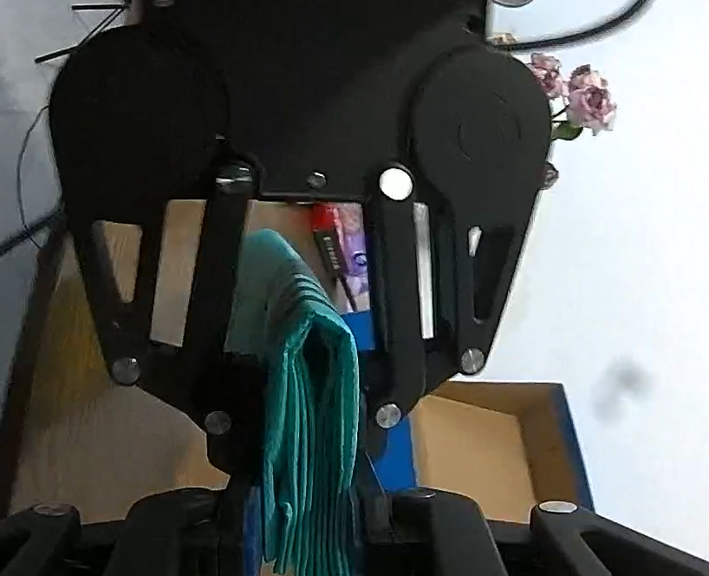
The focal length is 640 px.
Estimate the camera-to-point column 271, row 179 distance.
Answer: 15.0 centimeters.
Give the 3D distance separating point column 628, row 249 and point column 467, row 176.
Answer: 109.0 centimeters.
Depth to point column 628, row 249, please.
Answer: 112.9 centimeters.
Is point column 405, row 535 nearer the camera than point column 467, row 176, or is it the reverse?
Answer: Point column 405, row 535.
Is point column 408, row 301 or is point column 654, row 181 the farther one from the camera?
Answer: Point column 654, row 181.
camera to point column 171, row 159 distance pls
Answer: 14.1 centimeters.
